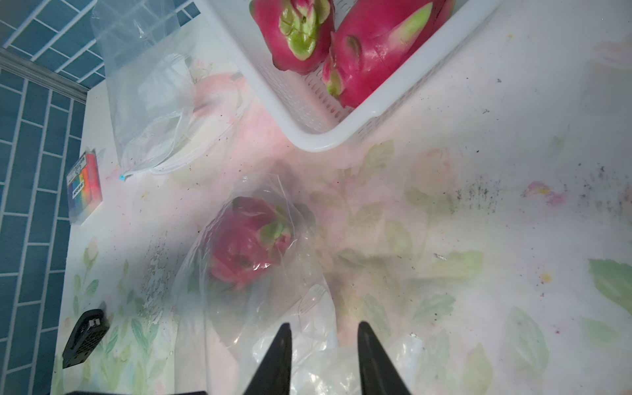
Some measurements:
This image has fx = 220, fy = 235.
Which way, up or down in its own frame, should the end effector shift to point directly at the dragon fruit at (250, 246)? down
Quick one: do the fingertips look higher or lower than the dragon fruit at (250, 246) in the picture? lower
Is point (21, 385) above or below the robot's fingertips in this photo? below
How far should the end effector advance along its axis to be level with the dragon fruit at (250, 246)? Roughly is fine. 141 millimetres
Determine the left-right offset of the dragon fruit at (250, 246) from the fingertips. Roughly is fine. 79 millimetres to the left
